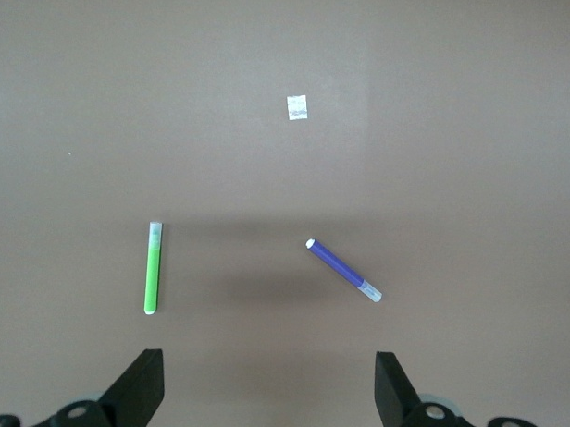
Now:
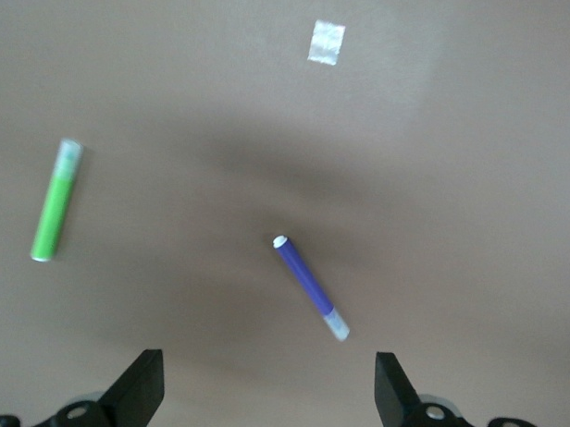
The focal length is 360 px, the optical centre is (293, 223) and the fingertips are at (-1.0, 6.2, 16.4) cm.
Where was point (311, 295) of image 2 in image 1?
[343, 274]
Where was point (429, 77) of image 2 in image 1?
[368, 104]
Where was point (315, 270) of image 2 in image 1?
[341, 255]
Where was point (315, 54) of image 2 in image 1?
[293, 116]
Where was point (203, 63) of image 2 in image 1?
[225, 144]
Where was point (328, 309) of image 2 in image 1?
[359, 281]
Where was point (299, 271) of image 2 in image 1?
[330, 259]
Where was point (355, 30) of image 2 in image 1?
[312, 93]
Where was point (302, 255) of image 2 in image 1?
[328, 248]
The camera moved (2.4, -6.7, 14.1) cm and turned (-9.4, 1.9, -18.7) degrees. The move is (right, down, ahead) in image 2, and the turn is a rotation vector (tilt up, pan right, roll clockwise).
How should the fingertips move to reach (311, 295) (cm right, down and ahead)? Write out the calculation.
Same point in image 1: (343, 274)
Lens distortion: small
With the camera's turn undone = (343, 274) rotated by (9.4, -1.9, 18.7) degrees = (321, 227)
Shift in y = 227 - 295 = -68 px
Pixels from centre = 227 - 223 = 4 px
Depth = (focal length * move down - pixels from centre * move ahead) / shift = (360 * (-6.7) - 4 * 14.1) / (-68) = (-2412 - 56.4) / (-68) = -2468.4 / (-68) = 36.3 cm
Right of the camera = (x - centre x) * depth / focal length = (311 - 293) * 36.3 / 360 = 1.8 cm
Down from the camera = (y - centre y) * depth / focal length = (295 - 223) * 36.3 / 360 = 7.3 cm
From the fingertips = (right, down, depth) - fingertips = (1.8, 7.3, 36.3) - (-1.0, 6.2, 16.4) = (2.8, 1.1, 19.9) cm
Between the fingers? no
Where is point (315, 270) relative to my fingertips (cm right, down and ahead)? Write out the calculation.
Same point in image 1: (341, 255)
Lens distortion: small
With the camera's turn undone = (341, 255) rotated by (9.4, -1.9, 18.7) degrees = (326, 209)
Shift in y = 209 - 270 = -61 px
Pixels from centre = 209 - 223 = -14 px
Depth = (focal length * move down - pixels from centre * move ahead) / shift = (360 * (-6.7) - (-14) * 14.1) / (-61) = (-2412 - (-197.4)) / (-61) = -2214.6 / (-61) = 36.3 cm
Right of the camera = (x - centre x) * depth / focal length = (315 - 293) * 36.3 / 360 = 2.2 cm
Down from the camera = (y - centre y) * depth / focal length = (270 - 223) * 36.3 / 360 = 4.7 cm
From the fingertips = (right, down, depth) - fingertips = (2.2, 4.7, 36.3) - (-1.0, 6.2, 16.4) = (3.2, -1.5, 19.9) cm
Between the fingers? no
